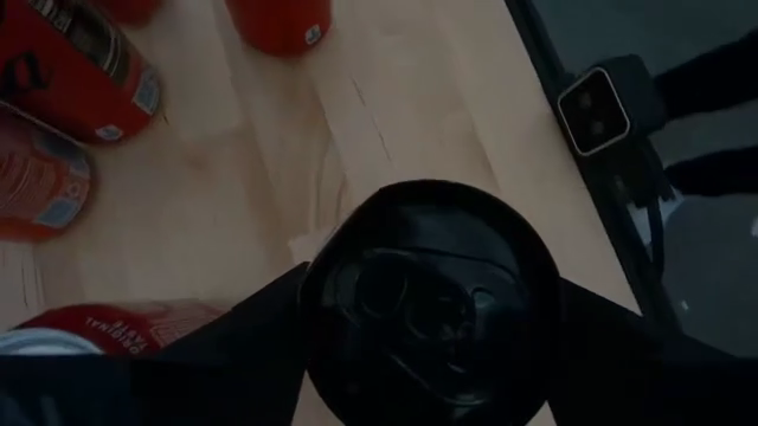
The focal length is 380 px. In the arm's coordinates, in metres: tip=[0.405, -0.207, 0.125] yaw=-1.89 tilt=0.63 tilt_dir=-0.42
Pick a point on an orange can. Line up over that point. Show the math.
Orange can: at (45, 175)
Spot straight below the gripper: (417, 283)
Error right in the picture: about -0.174 m
Error up in the picture: about 0.061 m
Picture right, in the arm's axes = (cos(yaw), sin(yaw)) = (cos(-1.89), sin(-1.89)) = (-0.314, -0.949)
Picture up, in the arm's axes = (-sin(yaw), cos(yaw)) = (0.949, -0.314)
Move = error right * picture right + error up * picture up = -0.174 * (-0.314, -0.949) + 0.061 * (0.949, -0.314) = (0.113, 0.146) m
Target = tip + move = (0.405, -0.207) + (0.113, 0.146) = (0.518, -0.061) m
Length of the move = sqrt(0.113^2 + 0.146^2) = 0.185 m
Lined up already (within 0.02 m)? 0.185 >= 0.02, so no
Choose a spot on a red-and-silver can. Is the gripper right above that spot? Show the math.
Red-and-silver can: at (114, 329)
Spot straight below the gripper: (417, 283)
Error right in the picture: about -0.088 m
Error up in the picture: about -0.012 m
Picture right, in the arm's axes = (cos(yaw), sin(yaw)) = (cos(-1.89), sin(-1.89)) = (-0.314, -0.949)
Picture up, in the arm's axes = (-sin(yaw), cos(yaw)) = (0.949, -0.314)
Move = error right * picture right + error up * picture up = -0.088 * (-0.314, -0.949) + (-0.012) * (0.949, -0.314) = (0.016, 0.087) m
Target = tip + move = (0.405, -0.207) + (0.016, 0.087) = (0.421, -0.120) m
Length of the move = sqrt(0.016^2 + 0.087^2) = 0.088 m
Lined up (within 0.02 m)? 0.088 >= 0.02, so no
